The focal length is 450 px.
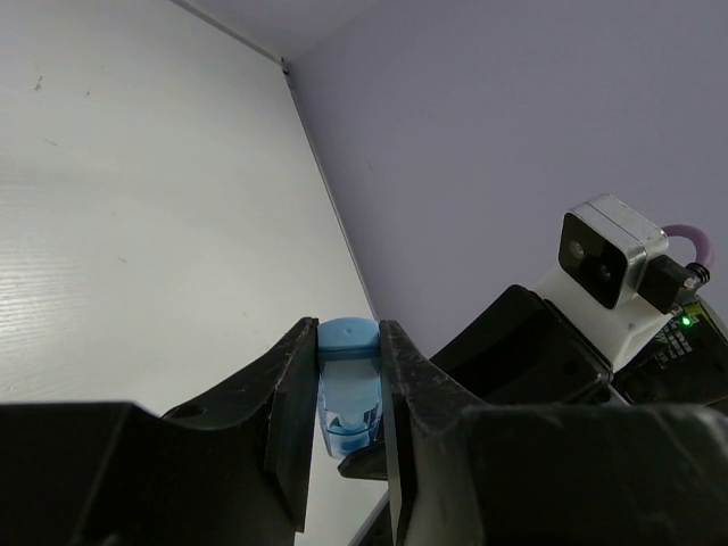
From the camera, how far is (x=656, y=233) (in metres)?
0.191

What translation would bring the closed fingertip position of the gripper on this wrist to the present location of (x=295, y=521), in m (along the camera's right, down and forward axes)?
(-0.010, 0.038, -0.050)

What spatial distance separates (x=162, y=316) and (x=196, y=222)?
12.0 centimetres

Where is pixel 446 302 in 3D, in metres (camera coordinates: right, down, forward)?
(0.136, 0.039, 0.768)

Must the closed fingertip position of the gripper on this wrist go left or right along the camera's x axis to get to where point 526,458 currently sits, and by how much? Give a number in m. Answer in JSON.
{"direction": "right", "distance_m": 0.017}

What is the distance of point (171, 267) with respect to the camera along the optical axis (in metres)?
0.412

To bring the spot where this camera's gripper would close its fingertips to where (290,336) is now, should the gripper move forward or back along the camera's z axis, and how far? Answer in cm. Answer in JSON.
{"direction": "back", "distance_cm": 2.4}

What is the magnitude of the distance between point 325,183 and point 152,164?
1.225 feet

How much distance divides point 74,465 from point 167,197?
45.3cm

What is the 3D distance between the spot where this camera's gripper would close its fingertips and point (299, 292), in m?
0.444

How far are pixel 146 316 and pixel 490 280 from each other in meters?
0.533

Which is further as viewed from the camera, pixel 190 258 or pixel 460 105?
pixel 460 105

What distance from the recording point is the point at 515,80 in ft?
2.276

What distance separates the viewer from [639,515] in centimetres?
2.9

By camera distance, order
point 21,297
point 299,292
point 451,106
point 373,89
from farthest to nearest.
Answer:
1. point 373,89
2. point 451,106
3. point 299,292
4. point 21,297

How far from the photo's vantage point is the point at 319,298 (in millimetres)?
621

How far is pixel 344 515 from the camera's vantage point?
505 mm

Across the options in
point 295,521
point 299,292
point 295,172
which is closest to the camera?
point 295,521

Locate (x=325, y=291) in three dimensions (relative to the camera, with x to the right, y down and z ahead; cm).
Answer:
(-6.0, 1.8, 64.4)

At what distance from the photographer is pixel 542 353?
0.717 feet

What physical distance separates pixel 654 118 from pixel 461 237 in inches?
12.57

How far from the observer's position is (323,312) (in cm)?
62.1

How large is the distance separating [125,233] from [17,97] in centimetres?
12.5

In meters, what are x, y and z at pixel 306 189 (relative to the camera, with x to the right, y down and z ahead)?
(-0.096, -0.142, 0.704)

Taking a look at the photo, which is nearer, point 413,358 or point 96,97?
point 413,358

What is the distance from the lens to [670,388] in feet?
0.778

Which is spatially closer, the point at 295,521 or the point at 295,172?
the point at 295,521
